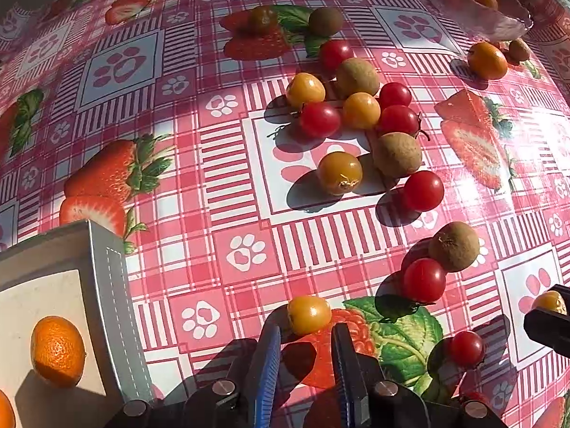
### If the two objects switched spots, which would shift left in the camera's view, the brown longan at (454,246) or the small yellow tomato at (309,313)?
The brown longan

### Suppose a camera move to centre the red cherry tomato at (423,279) is too large. Which side of centre will the red cherry tomato at (423,279) end up on, right or left?
Left

### Suppose the small yellow tomato at (309,313) is pushed on its left side, camera view. Does it slide toward the brown longan at (454,246)?
Yes

### If objects were handed over in order from the top of the image to the bottom, which of the small yellow tomato at (309,313) or the brown longan at (454,246) would be handed over last?
The small yellow tomato

